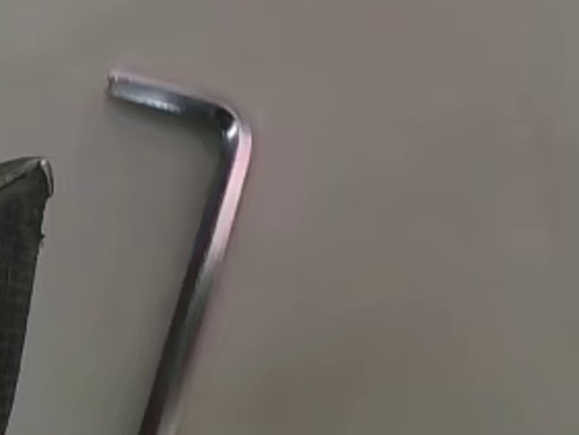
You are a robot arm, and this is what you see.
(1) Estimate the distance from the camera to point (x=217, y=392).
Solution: Point (x=217, y=392) sits about 4.8 in away.
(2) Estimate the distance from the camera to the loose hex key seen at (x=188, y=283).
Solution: The loose hex key seen at (x=188, y=283) sits about 5.0 in away.
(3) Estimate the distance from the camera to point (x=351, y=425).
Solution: Point (x=351, y=425) sits about 4.6 in away.
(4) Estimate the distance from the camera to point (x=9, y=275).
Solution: Point (x=9, y=275) sits about 3.4 in away.
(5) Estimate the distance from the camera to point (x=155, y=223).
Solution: Point (x=155, y=223) sits about 5.1 in away.
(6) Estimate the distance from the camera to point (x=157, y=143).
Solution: Point (x=157, y=143) sits about 5.3 in away.
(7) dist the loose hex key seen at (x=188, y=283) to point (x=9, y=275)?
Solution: Roughly 1.7 in in a straight line.
